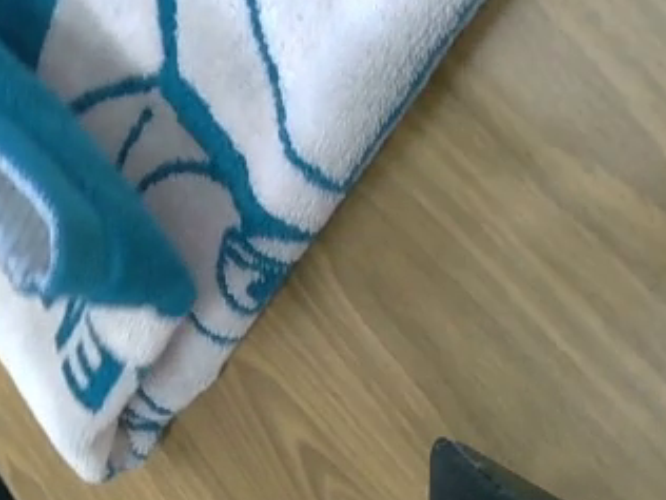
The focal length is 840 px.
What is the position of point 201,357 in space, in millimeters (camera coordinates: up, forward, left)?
(-35, 267, 43)

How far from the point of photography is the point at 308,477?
0.877ft

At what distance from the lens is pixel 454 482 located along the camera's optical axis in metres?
0.135

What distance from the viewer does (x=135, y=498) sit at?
0.328 m

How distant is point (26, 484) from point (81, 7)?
0.231m

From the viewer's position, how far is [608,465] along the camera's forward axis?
0.208 m

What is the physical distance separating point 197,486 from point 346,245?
12.1 cm

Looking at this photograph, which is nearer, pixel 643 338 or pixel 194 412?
pixel 643 338

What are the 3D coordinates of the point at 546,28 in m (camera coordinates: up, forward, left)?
(0.048, 0.198, -0.046)

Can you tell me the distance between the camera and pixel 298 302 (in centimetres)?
25.6

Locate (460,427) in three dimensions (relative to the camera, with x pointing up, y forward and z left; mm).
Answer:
(-48, 230, -34)

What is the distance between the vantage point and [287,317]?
0.259 meters

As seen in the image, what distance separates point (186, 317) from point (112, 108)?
71mm

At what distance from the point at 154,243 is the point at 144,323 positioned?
0.032 meters

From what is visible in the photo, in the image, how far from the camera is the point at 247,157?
0.238 meters

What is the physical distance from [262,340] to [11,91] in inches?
4.21

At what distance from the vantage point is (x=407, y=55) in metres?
0.208

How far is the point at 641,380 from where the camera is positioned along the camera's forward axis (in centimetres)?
20.0

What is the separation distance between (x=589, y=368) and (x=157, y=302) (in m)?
0.113

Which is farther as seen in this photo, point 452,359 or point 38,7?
point 38,7

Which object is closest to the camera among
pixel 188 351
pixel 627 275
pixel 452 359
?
pixel 627 275

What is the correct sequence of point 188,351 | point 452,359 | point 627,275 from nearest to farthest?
point 627,275
point 452,359
point 188,351
